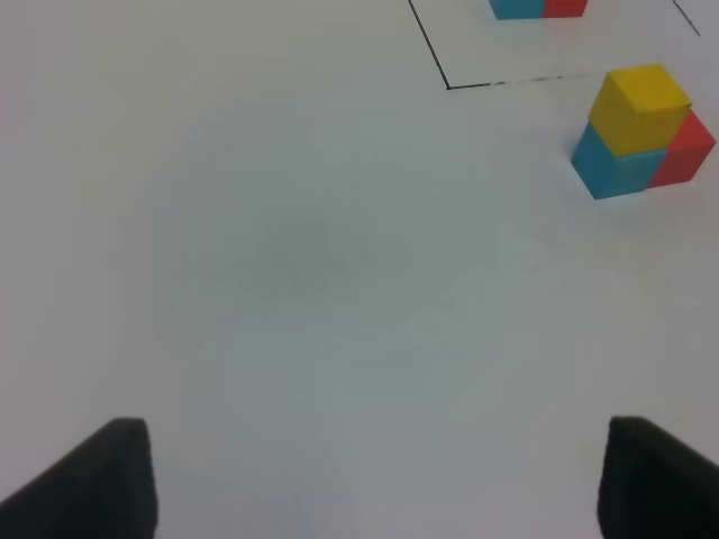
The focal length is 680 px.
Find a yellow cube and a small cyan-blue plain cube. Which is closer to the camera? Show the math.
Yellow cube: pixel (640, 109), depth ≈ 40.9 cm
Small cyan-blue plain cube: pixel (608, 174), depth ≈ 45.2 cm
Comparison: 40.9 < 45.2
Answer: yellow cube
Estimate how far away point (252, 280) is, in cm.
39.7
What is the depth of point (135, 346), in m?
0.365
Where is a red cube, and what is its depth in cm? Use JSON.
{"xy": [692, 143], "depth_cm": 45.2}
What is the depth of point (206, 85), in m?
0.485
